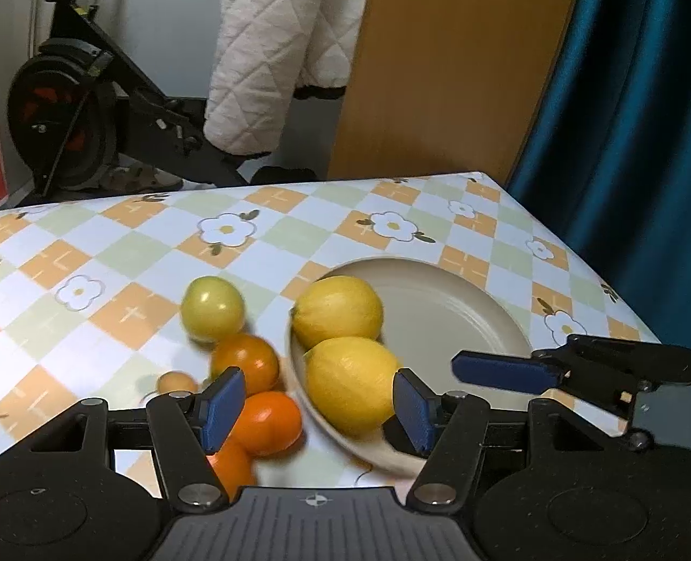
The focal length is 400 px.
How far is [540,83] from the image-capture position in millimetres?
530

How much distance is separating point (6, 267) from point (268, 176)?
103.0 cm

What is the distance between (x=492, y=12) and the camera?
46.5 cm

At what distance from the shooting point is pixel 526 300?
38.8cm

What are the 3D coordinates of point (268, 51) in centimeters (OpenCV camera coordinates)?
(-13.1, -41.0, 62.4)

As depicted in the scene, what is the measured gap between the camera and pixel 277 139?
0.785 metres

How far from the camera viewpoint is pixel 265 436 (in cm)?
20.7

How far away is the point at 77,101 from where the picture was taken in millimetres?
830

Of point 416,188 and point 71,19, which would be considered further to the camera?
point 71,19

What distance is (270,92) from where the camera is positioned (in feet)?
2.228

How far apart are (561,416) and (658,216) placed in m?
0.576

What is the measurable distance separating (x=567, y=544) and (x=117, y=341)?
28.9cm

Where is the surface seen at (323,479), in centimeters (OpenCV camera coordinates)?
(-1.2, 12.0, 22.0)

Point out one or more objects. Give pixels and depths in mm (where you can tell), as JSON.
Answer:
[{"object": "teal curtain", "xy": [648, 105]}, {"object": "wooden panel", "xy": [450, 53], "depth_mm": 518}, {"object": "green fruit", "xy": [213, 308], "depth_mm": 252}, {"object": "beige plate", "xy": [453, 316], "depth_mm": 333}, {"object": "exercise bike", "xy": [73, 122], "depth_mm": 870}, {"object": "small brown fruit", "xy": [173, 380], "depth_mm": 221}]

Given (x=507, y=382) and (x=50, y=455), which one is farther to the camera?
(x=507, y=382)

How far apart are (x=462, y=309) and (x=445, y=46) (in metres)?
0.413

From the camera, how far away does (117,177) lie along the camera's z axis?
45.05 inches

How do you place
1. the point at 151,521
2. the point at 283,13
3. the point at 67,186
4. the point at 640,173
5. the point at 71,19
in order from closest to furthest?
the point at 151,521 → the point at 640,173 → the point at 283,13 → the point at 71,19 → the point at 67,186
